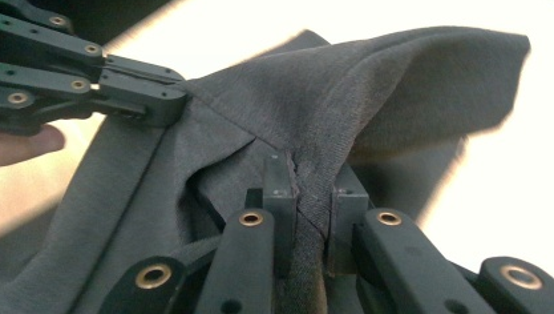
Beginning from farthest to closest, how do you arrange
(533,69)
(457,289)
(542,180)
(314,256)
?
(533,69) > (542,180) > (314,256) > (457,289)

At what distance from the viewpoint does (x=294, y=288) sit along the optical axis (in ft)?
0.268

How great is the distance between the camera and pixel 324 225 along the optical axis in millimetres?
82

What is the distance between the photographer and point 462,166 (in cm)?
20.5

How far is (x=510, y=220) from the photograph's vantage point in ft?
0.592

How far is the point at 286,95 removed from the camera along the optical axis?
130 mm

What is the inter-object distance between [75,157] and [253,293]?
316 mm

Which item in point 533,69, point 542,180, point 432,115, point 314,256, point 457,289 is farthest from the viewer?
point 533,69

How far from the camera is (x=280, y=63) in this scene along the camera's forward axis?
0.453 feet

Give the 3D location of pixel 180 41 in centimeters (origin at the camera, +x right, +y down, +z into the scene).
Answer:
(-12.3, -14.6, 36.3)

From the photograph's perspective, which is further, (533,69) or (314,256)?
(533,69)

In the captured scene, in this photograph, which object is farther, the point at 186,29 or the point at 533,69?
the point at 186,29

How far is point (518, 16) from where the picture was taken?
0.269m

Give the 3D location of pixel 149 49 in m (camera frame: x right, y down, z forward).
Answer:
(-0.164, -0.137, 0.368)

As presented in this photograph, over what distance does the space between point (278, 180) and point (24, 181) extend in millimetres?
325

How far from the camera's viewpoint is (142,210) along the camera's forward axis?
0.582 ft

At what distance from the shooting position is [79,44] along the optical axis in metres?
0.155

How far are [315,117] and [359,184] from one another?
0.029 metres

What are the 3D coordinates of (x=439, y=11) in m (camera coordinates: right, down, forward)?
(0.167, -0.150, 0.295)

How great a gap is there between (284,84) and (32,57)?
132mm

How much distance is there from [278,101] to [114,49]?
35.3 cm

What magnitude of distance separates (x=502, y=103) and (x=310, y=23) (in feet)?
0.767

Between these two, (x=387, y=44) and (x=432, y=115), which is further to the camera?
(x=432, y=115)
